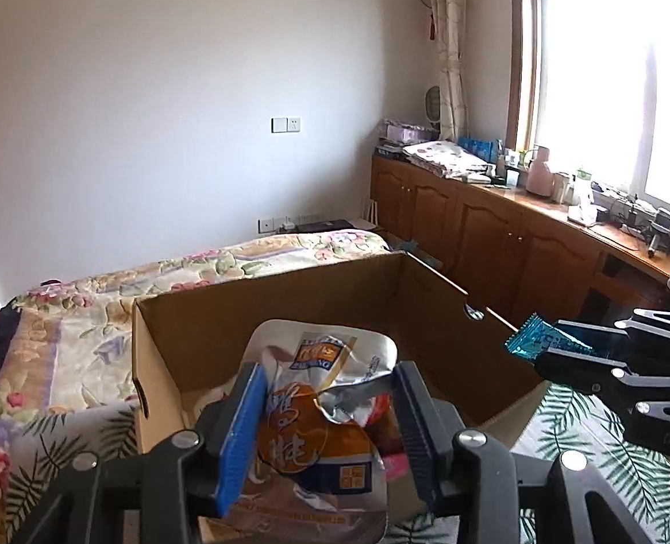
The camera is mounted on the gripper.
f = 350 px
Input: Are the camera and the floral bedspread at (65,336) separated by more than 30 centimetres?
Output: yes
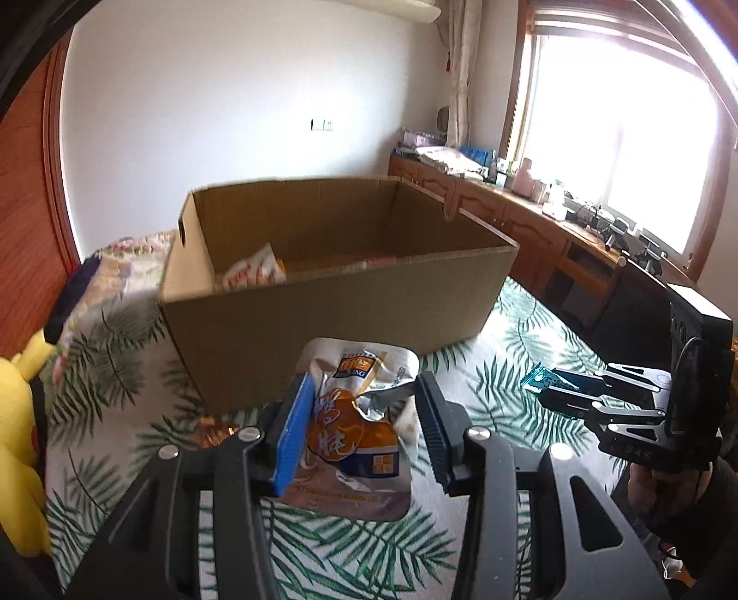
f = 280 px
Input: Are the camera and the point at (453,432) separated by more than 4 centimetres?
Output: yes
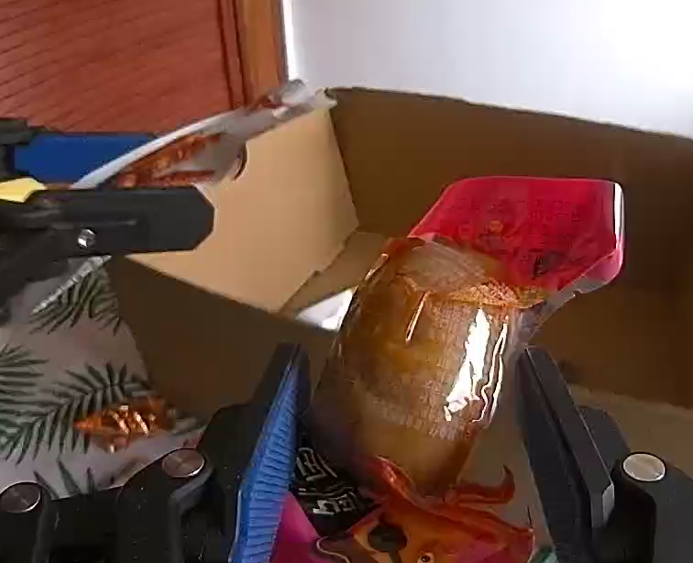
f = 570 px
Input: Are the camera and the red-topped snack pouch at (426,363) separated by more than 7 centimetres?
Output: yes
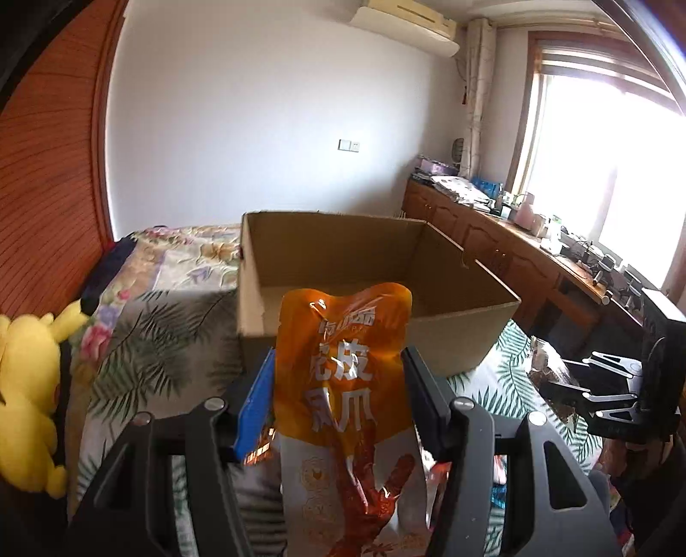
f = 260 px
Input: Are the camera and the point at (452,136) separated by more than 100 centimetres?
Output: yes
